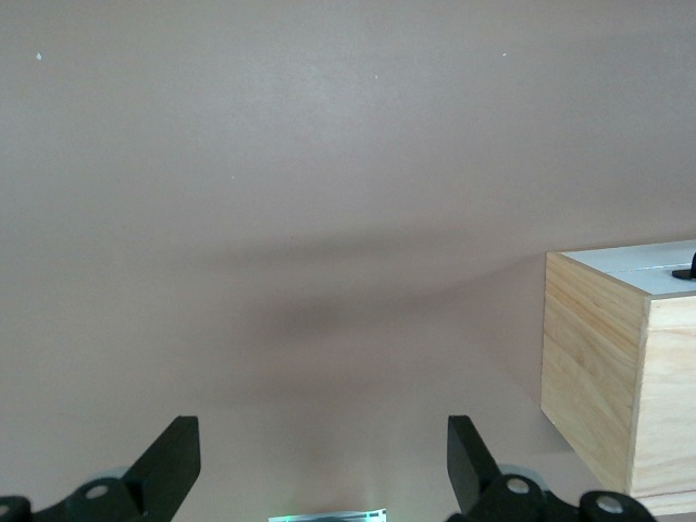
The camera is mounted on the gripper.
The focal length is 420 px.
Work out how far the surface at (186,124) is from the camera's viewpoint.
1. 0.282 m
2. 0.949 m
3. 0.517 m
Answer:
3.
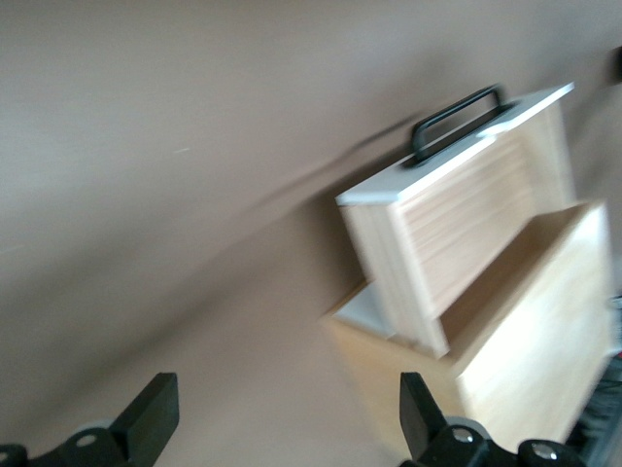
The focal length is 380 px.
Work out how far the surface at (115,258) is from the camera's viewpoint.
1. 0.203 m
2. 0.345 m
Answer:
2.
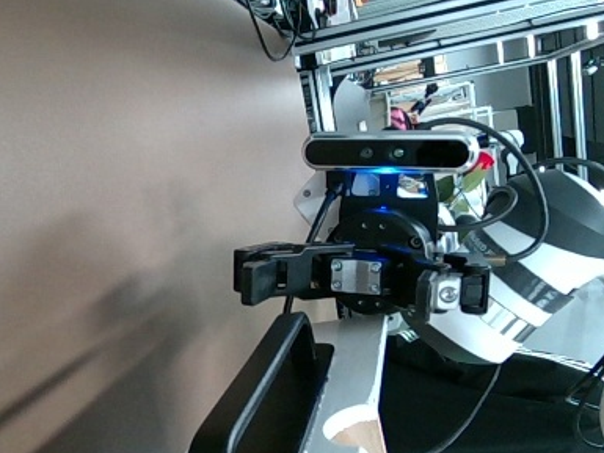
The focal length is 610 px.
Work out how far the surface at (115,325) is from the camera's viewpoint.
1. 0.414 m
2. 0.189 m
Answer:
1.
